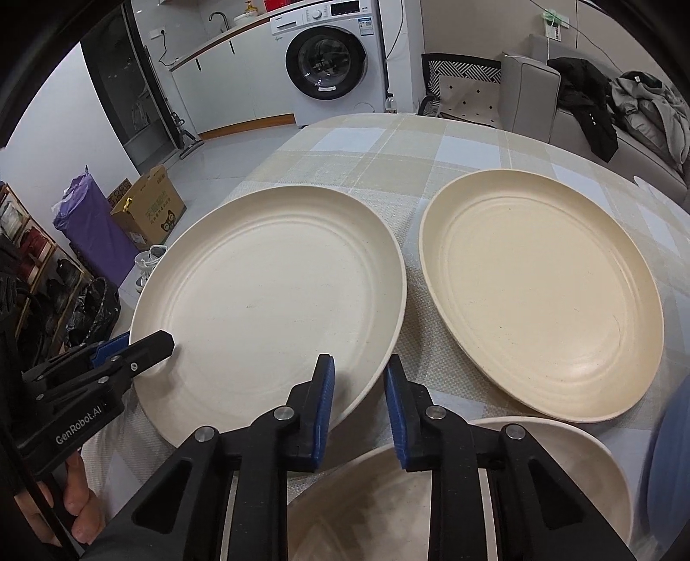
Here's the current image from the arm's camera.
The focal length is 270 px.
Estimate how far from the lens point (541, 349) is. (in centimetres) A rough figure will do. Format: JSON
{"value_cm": 12}

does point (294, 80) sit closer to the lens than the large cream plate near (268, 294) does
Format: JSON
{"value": false}

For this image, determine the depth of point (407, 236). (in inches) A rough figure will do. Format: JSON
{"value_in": 7}

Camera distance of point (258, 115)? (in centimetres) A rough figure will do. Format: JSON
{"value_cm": 161}

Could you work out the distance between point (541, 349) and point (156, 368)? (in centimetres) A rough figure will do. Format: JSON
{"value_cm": 24}

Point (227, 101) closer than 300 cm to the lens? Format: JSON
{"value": true}

